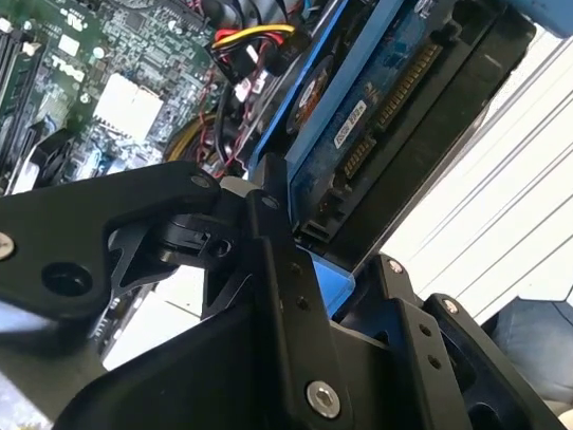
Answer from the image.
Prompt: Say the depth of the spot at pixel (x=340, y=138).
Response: 0.124 meters

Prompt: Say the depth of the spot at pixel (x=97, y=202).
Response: 0.082 meters

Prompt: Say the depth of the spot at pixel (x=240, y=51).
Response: 0.186 meters

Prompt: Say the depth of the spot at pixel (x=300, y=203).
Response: 0.127 meters

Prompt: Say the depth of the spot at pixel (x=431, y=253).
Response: 0.450 meters

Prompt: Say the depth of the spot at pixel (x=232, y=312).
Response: 0.082 meters

